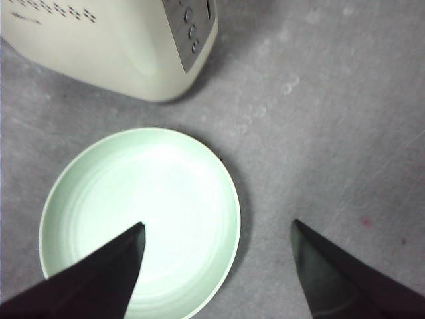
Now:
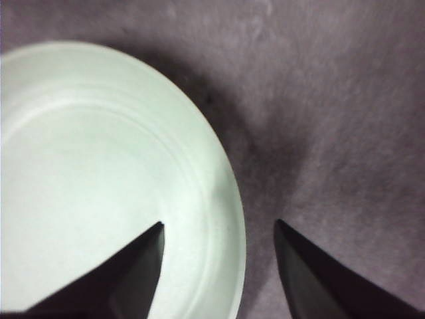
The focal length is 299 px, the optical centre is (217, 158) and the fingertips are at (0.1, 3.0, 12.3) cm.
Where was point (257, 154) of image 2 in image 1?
[244, 185]
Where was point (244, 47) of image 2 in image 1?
[238, 137]
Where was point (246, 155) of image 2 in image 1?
[239, 186]
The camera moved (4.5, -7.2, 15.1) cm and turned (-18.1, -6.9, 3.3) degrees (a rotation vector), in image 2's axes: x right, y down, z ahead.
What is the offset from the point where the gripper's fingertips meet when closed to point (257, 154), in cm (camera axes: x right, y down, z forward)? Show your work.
In image 1: (244, 185)
Lens distortion: small
Corrected for the turn = (244, 185) rotated by (18.1, 6.9, -3.3) degrees = (281, 86)
Disparity in y = 86 - 154 = -68 px
Pixels from centre = 86 - 158 = -72 px
Depth = (focal length * move down - pixels from centre * move ahead) / disparity = (299 * (-7.2) - (-72) * 15.1) / (-68) = (-2152.8 - (-1087.2)) / (-68) = -1065.6 / (-68) = 15.7 cm
Right of the camera = (x - centre x) * depth / focal length = (257 - 217) * 15.7 / 299 = 2.1 cm
Down from the camera = (y - centre y) * depth / focal length = (154 - 158) * 15.7 / 299 = -0.2 cm
From the fingertips = (right, down, depth) - fingertips = (2.1, -0.2, 15.7) - (0.1, 3.0, 12.3) = (2.0, -3.2, 3.4) cm
Would the fingertips close on that exact spot? no
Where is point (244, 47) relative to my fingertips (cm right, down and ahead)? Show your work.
In image 1: (238, 137)
Lens distortion: small
Corrected for the turn = (238, 137) rotated by (18.1, 6.9, -3.3) degrees = (274, 33)
Disparity in x = 274 - 244 = 30 px
Pixels from centre = 274 - 217 = 57 px
Depth = (focal length * move right - pixels from centre * move ahead) / disparity = (299 * 4.5 - 57 * 15.1) / 30 = (1345.5 - 860.7) / 30 = 484.8 / 30 = 16.2 cm
Right of the camera = (x - centre x) * depth / focal length = (244 - 217) * 16.2 / 299 = 1.5 cm
Down from the camera = (y - centre y) * depth / focal length = (47 - 158) * 16.2 / 299 = -6.0 cm
From the fingertips = (right, down, depth) - fingertips = (1.5, -6.0, 16.2) - (0.1, 3.0, 12.3) = (1.4, -9.0, 3.9) cm
Would the fingertips close on that exact spot? no
